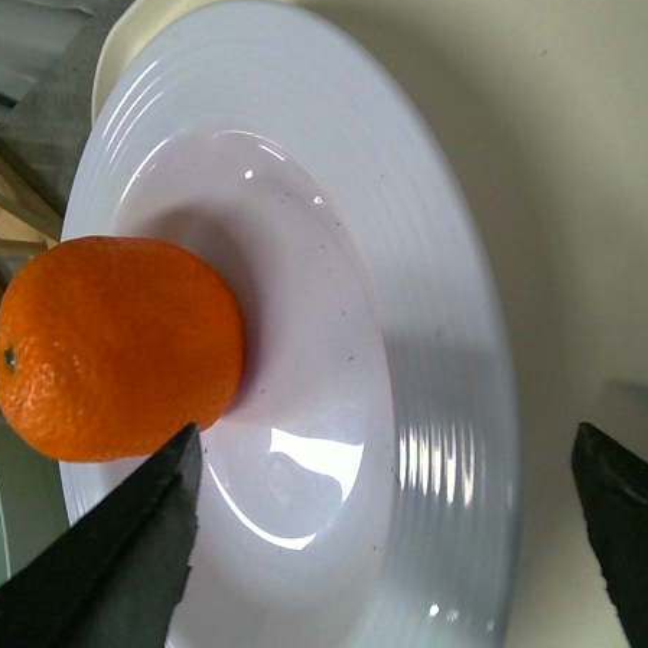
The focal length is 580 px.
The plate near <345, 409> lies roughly 2 inches from the fingertips.
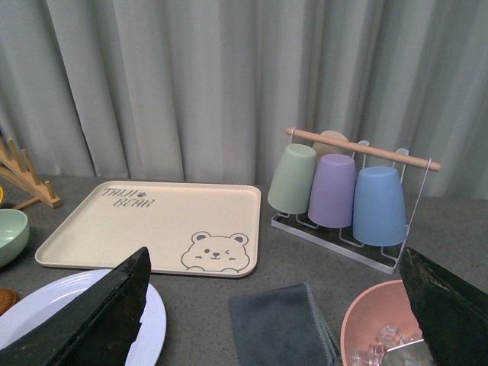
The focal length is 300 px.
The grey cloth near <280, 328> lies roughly 13 inches from the fingertips.
